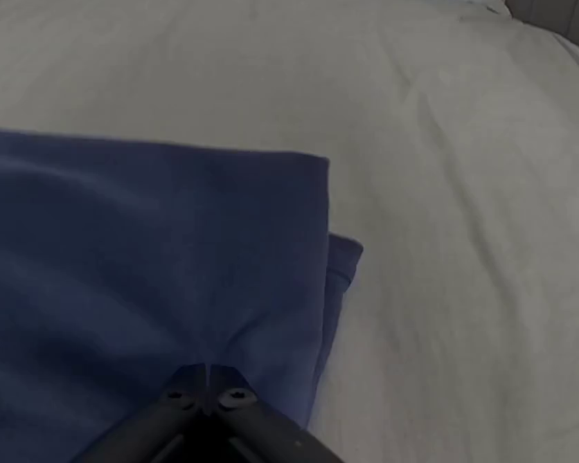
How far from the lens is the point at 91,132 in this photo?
0.700 ft

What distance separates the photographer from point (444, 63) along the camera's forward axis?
394 millimetres

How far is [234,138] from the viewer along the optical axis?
0.231 metres

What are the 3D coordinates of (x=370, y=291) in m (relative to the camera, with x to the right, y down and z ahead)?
(0.037, 0.027, 0.175)

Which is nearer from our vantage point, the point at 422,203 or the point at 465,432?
the point at 465,432

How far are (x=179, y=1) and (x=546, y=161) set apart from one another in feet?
1.482

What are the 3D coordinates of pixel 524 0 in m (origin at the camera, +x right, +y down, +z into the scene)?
(0.642, -0.567, 0.798)

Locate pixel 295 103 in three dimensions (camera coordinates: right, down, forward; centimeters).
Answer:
(0.6, -9.2, 27.4)

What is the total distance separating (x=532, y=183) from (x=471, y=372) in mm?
172

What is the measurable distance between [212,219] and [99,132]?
11.9 centimetres

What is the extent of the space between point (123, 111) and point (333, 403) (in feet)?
0.700

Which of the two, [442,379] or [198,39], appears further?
[198,39]

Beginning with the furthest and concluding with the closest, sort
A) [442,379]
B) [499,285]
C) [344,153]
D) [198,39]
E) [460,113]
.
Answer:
[198,39] > [460,113] > [344,153] > [499,285] > [442,379]

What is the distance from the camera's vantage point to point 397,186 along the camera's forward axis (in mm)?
226

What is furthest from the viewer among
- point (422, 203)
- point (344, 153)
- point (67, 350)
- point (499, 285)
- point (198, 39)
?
point (198, 39)

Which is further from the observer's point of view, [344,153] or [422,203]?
[344,153]

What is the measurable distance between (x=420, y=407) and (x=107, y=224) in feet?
0.464

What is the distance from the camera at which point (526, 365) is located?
15.3 centimetres

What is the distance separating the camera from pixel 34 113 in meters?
0.219

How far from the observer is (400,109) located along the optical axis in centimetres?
29.3

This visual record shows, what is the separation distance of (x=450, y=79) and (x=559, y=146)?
0.126 meters

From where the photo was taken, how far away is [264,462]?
0.224 ft

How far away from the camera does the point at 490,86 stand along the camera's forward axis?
370 mm
